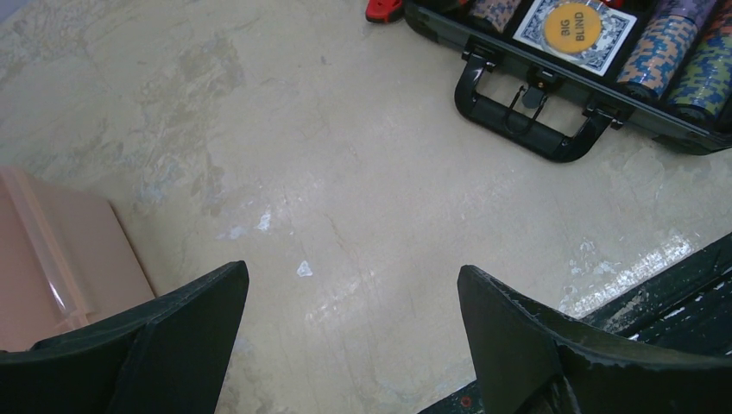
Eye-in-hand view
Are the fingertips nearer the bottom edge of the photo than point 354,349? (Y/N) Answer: N
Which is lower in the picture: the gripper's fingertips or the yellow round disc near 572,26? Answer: the gripper's fingertips
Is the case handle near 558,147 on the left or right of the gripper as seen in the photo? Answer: right
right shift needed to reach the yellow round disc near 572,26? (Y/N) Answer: Y
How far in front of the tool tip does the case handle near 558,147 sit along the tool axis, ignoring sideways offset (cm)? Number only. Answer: 19.3
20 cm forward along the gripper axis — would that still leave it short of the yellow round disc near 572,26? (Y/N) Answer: Y
